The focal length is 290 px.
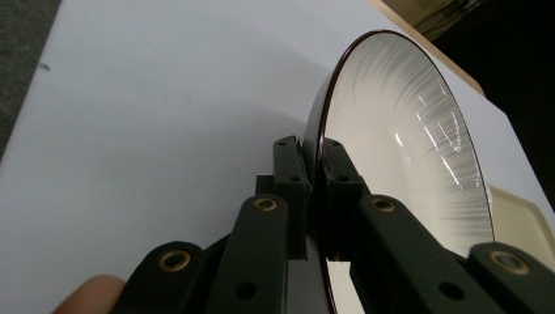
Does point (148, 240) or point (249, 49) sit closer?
point (148, 240)

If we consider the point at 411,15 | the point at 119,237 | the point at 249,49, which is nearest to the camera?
the point at 119,237

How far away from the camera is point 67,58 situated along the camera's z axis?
114 millimetres

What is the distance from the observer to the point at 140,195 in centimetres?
11.1

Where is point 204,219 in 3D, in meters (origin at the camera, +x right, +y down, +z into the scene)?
(-0.032, 0.027, 0.123)

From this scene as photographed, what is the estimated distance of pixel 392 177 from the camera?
19.5 cm

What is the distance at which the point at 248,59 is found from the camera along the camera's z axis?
180 millimetres

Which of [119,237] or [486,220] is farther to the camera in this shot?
[486,220]

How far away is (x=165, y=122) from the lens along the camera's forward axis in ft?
0.42

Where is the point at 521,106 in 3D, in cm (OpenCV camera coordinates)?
(91.5, -19.0, 105.7)

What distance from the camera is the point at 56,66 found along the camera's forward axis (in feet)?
0.36

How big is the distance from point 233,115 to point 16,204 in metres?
0.10

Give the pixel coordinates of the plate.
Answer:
[405, 138]

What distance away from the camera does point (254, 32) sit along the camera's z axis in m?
0.20

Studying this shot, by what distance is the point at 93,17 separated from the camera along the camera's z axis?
12.8 cm

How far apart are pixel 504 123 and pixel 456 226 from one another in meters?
0.57

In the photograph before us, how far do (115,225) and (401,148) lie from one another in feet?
0.58

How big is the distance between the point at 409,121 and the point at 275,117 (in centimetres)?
9.5
